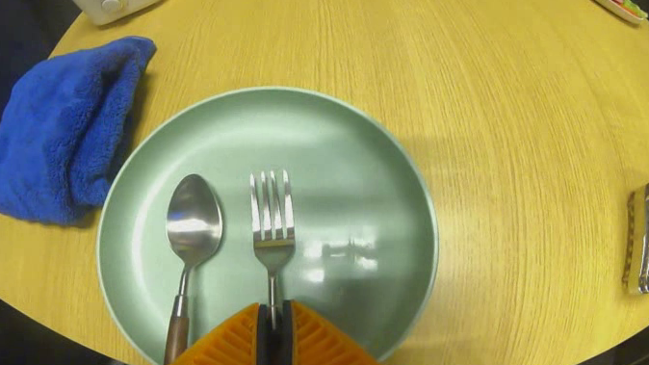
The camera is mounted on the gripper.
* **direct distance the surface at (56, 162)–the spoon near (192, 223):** 11.1 cm
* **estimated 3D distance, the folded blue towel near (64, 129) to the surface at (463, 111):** 28.7 cm
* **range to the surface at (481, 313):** 15.7 cm
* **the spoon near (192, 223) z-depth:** 17.7 cm
